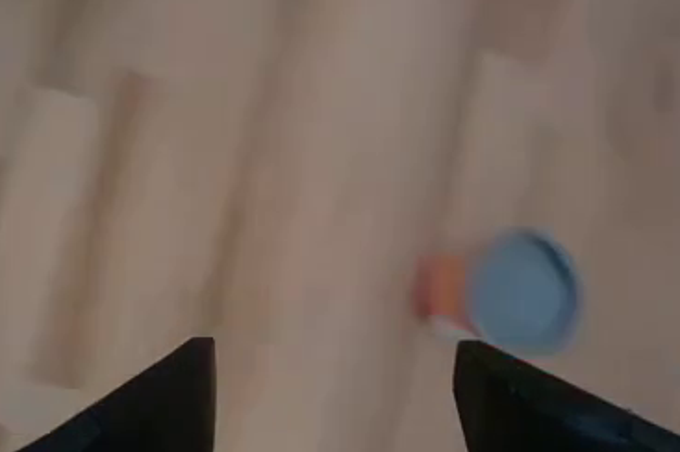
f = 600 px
Relative to my fingers, the can at 508,288 is on my right.
Only counting the approach direction, the can at 508,288 is forward of the fingertip plane by 19.3 centimeters.
